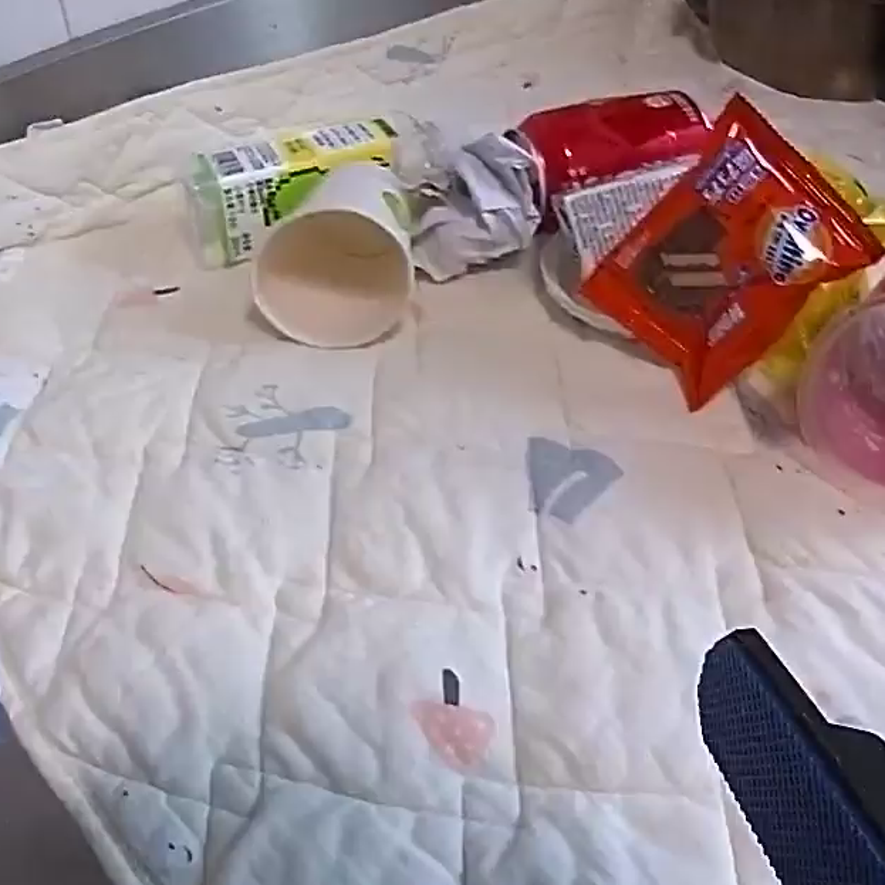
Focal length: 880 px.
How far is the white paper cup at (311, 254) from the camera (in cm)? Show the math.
Actual size ≈ 6.9 cm
Opposite edges: (254, 254), (409, 254)
Apparent size = 409 - 254 = 155 px
Distance = focal length · actual size / apparent size = 880 · 6.9 / 155 = 39.2 cm
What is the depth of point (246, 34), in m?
0.52
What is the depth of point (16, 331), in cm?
42.9
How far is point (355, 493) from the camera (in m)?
0.33
